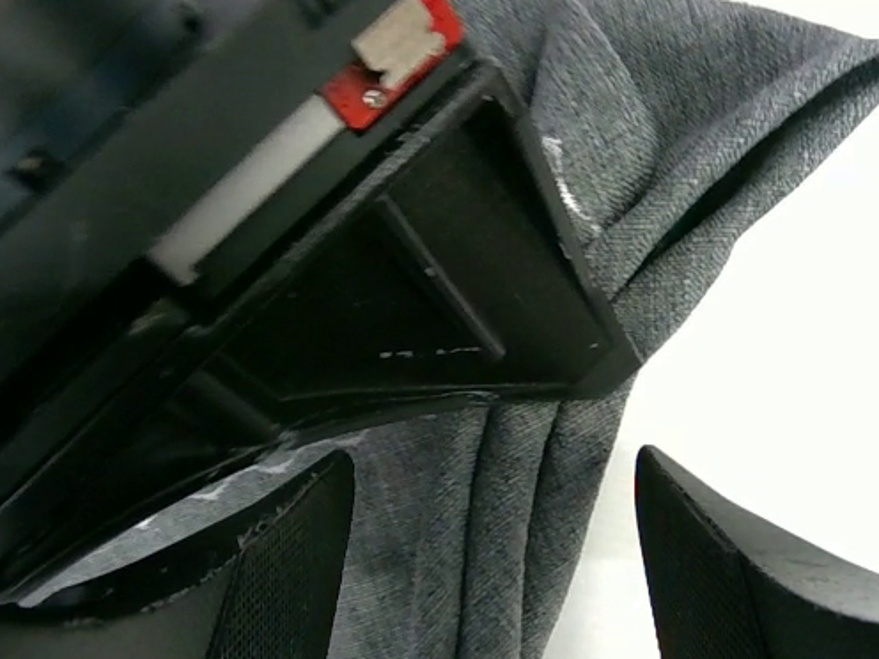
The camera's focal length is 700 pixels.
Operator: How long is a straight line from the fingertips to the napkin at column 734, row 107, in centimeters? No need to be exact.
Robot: 9
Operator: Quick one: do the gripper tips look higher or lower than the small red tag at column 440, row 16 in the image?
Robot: lower
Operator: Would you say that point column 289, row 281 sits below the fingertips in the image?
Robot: no
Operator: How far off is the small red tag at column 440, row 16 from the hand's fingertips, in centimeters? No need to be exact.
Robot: 9
